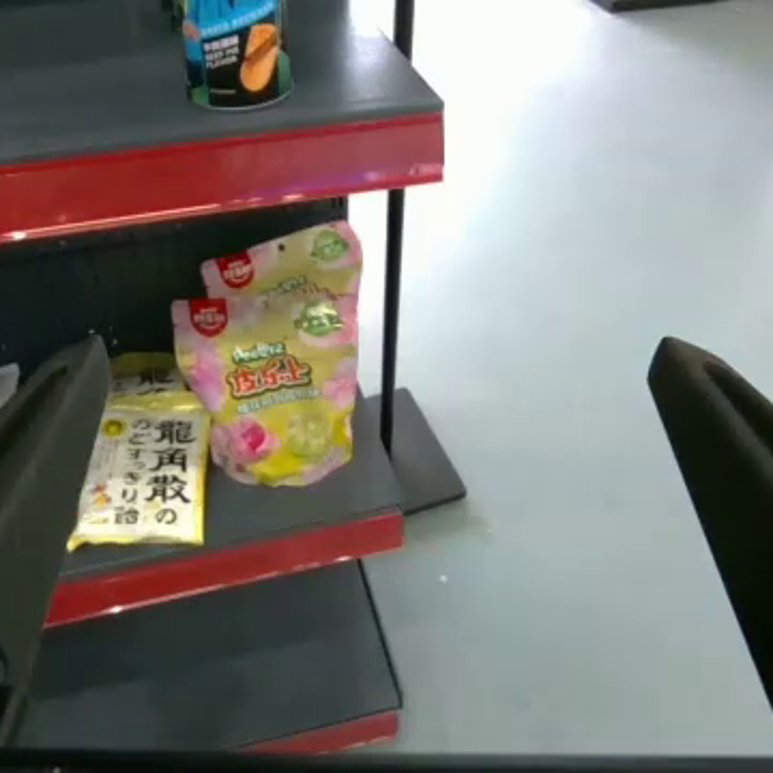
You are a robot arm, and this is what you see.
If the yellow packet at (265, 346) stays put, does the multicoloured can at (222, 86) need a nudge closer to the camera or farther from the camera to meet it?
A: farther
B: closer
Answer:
A
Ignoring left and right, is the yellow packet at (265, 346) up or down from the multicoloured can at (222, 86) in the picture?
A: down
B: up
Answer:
A
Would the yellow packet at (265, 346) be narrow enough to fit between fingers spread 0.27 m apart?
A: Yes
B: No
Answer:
A
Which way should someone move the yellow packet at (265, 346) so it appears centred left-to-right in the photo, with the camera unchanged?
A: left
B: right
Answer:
B
